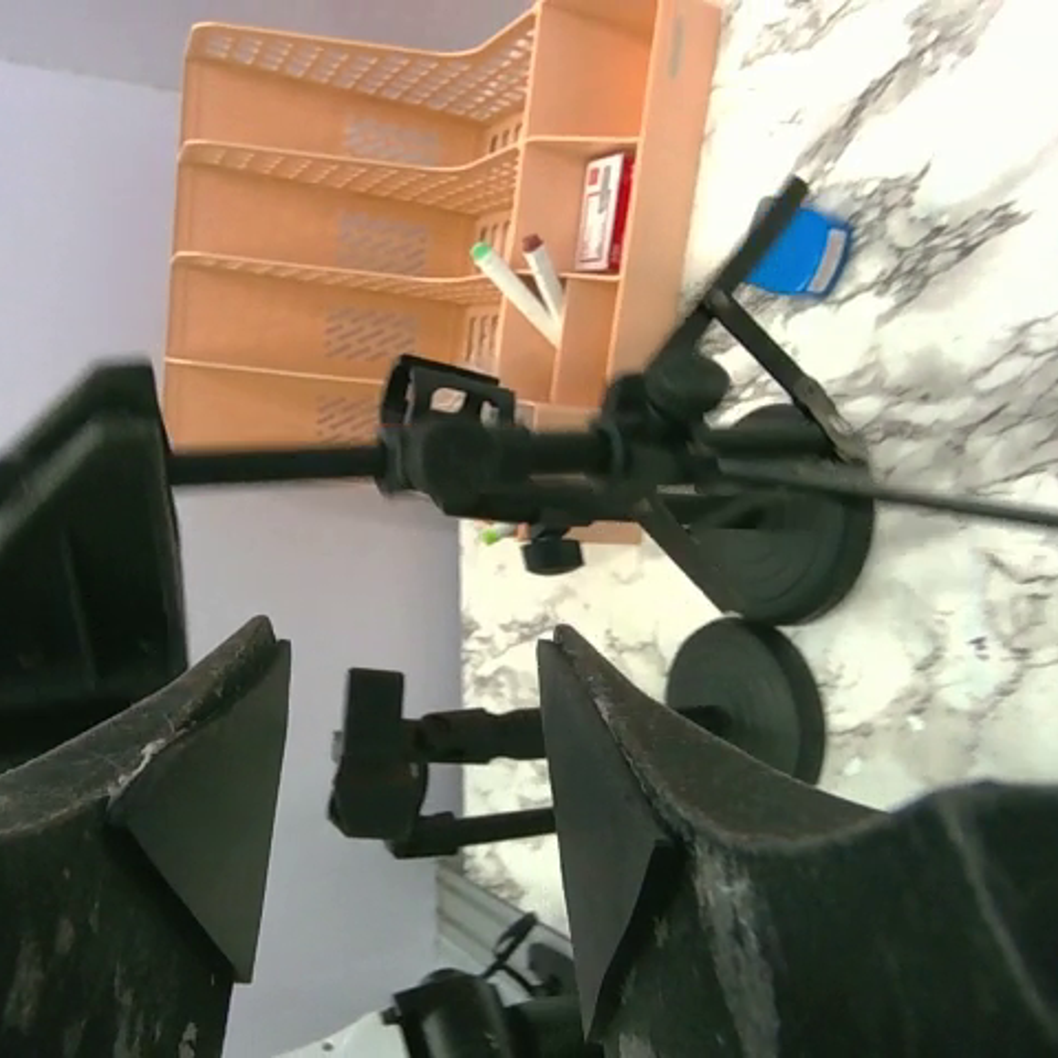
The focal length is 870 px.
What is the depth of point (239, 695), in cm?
11.4
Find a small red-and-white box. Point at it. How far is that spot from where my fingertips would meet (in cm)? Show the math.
Where the fingertips would meet: pixel (411, 648), depth ≈ 14.9 cm
Small red-and-white box: pixel (607, 175), depth ≈ 53.2 cm
Forward = object depth − fingertip depth = 53.2 − 14.9 = 38.3 cm
Right of the fingertips ≈ 10.6 cm
Down from the fingertips ≈ -24.2 cm
Total distance = √(forward² + right² + down²) = √(38.3² + 10.6² + (-24.2)²) = 46.5 cm
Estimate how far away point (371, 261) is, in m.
0.772
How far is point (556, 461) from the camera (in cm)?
22.5
